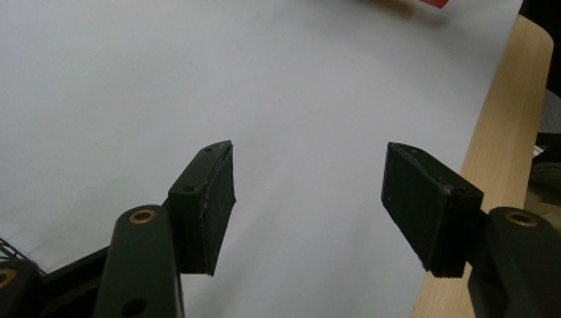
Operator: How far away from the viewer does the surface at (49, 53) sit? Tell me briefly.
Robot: 19.0 cm from the camera.
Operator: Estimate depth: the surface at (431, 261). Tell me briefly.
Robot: I'd estimate 7.8 cm.
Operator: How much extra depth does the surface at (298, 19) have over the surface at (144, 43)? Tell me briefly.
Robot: The gap is 4.6 cm.
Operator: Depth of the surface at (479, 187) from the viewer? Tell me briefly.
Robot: Close to 24.5 cm.
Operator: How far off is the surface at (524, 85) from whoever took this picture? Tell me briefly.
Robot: Roughly 32.0 cm from the viewpoint.
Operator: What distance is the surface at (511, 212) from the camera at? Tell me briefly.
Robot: Roughly 7.0 cm from the viewpoint.
